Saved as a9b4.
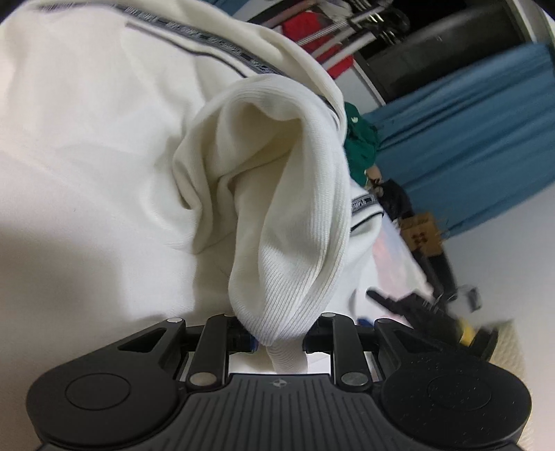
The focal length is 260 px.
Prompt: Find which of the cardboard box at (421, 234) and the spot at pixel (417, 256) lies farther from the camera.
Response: cardboard box at (421, 234)

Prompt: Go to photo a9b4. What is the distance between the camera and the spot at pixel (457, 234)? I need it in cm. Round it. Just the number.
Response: 189

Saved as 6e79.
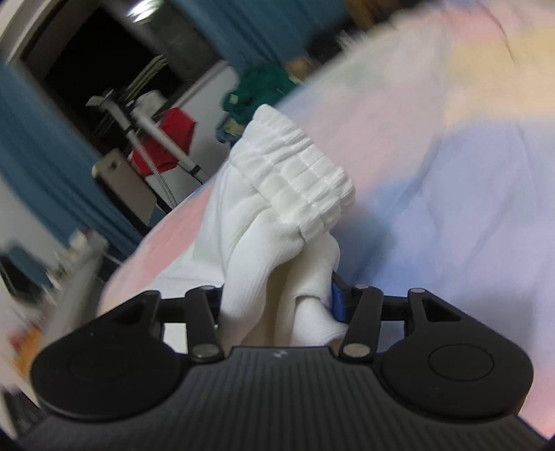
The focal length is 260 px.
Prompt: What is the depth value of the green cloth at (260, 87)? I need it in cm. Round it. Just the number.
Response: 117

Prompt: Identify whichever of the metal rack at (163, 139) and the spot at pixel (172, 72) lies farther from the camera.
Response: spot at pixel (172, 72)

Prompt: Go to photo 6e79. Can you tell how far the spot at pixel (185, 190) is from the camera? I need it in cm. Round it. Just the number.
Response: 166

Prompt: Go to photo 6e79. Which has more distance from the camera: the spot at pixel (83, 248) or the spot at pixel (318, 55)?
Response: spot at pixel (83, 248)

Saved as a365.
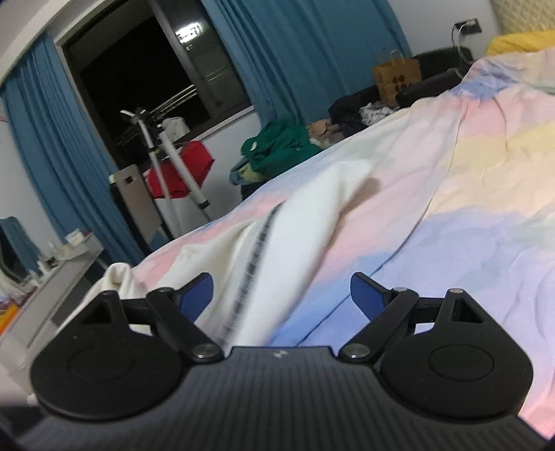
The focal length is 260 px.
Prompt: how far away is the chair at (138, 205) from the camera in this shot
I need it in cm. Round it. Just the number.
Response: 106

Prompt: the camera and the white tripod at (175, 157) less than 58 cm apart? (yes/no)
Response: No.

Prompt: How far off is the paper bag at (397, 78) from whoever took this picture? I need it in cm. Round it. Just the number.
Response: 137

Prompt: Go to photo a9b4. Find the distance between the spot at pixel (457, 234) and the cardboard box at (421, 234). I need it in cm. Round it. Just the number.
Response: 58

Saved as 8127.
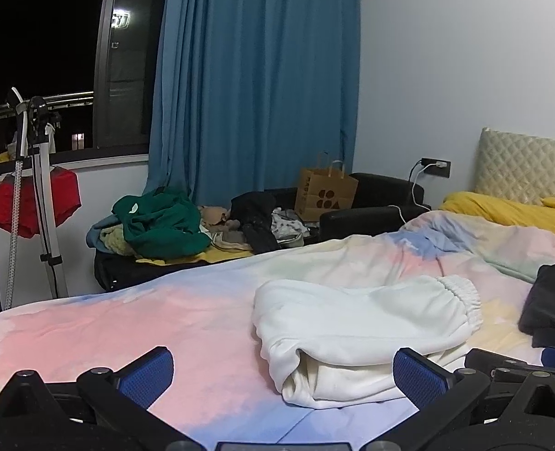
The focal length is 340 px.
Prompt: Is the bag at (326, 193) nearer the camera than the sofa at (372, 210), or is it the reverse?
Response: sofa

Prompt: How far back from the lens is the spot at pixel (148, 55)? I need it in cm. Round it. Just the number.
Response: 165

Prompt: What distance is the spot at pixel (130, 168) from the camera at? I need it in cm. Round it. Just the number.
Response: 164

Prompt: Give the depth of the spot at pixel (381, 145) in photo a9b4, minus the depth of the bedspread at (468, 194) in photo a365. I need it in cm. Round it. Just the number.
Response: 119

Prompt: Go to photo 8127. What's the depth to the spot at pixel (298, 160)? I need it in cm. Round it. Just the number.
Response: 212

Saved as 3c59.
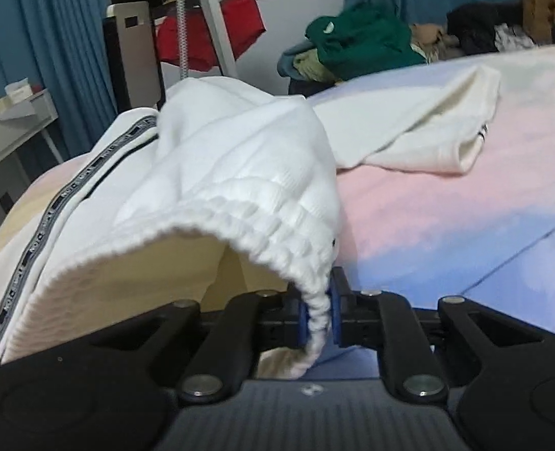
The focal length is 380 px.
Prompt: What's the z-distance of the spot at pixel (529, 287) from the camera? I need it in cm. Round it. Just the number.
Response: 22

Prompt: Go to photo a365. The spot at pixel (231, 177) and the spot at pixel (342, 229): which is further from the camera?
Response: spot at pixel (231, 177)

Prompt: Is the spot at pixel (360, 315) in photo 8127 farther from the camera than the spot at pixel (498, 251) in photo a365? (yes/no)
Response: Yes.

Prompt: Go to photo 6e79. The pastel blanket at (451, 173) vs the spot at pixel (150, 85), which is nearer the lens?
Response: pastel blanket at (451, 173)

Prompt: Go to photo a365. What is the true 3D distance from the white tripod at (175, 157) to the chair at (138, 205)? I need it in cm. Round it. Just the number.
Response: 28

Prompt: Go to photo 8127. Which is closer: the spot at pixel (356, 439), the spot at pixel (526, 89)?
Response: spot at pixel (356, 439)

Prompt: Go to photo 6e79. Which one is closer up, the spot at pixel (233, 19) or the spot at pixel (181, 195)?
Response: spot at pixel (233, 19)

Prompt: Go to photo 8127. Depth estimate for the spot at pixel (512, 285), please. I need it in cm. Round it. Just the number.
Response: 75

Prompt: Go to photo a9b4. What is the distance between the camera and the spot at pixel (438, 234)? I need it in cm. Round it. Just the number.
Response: 164

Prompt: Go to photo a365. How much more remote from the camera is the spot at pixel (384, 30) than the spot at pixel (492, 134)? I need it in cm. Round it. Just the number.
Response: 107

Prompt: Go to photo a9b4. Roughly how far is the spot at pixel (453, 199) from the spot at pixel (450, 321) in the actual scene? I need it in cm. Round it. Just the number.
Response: 196

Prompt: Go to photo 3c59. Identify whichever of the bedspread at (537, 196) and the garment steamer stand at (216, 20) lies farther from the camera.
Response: garment steamer stand

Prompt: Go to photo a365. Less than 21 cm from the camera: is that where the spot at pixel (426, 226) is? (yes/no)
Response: No.

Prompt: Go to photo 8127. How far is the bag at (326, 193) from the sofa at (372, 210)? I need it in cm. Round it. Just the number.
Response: 48

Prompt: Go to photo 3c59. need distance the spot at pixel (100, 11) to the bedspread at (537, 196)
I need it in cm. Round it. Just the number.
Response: 181

